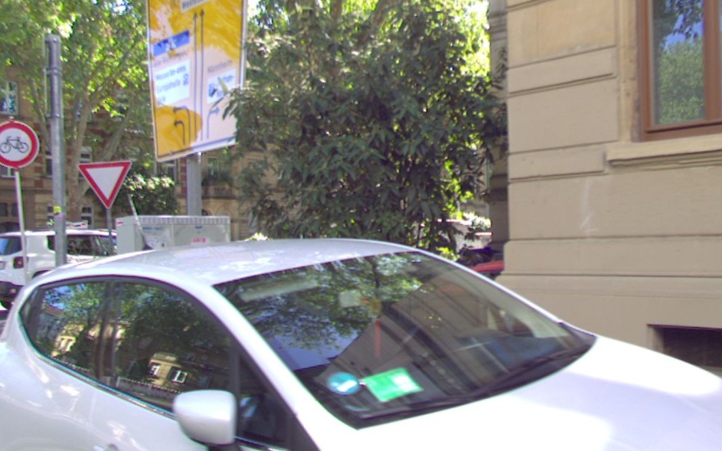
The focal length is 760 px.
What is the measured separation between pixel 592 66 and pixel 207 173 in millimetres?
53875

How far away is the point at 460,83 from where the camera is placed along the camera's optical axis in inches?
299

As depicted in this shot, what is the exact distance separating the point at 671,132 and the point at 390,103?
2655 mm

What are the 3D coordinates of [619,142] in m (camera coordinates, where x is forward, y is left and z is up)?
(5.38, -1.87, 0.58)

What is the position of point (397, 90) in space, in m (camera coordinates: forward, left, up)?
(7.07, -0.36, 1.21)

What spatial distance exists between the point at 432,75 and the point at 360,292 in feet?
16.7

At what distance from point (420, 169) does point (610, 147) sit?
2.44 metres

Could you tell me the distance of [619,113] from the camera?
5390 mm

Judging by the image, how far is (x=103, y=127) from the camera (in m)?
46.5

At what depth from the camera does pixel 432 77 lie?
24.9ft

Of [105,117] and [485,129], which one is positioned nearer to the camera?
[485,129]

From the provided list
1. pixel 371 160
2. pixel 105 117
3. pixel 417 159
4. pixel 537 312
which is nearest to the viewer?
pixel 537 312

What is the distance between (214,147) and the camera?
42.2 ft

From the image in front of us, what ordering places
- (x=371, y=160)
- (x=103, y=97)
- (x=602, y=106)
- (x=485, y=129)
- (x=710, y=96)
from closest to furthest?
(x=710, y=96)
(x=602, y=106)
(x=371, y=160)
(x=485, y=129)
(x=103, y=97)

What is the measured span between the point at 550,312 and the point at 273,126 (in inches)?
208

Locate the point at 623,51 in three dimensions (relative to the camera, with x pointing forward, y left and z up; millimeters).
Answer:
(5398, -1899, 1214)

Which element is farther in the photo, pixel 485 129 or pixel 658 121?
pixel 485 129

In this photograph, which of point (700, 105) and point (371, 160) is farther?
point (371, 160)

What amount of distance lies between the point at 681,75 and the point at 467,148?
261 cm

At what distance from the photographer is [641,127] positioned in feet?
17.8

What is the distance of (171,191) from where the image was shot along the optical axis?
2083 inches

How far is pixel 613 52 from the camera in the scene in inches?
213

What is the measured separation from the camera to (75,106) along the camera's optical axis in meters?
42.4
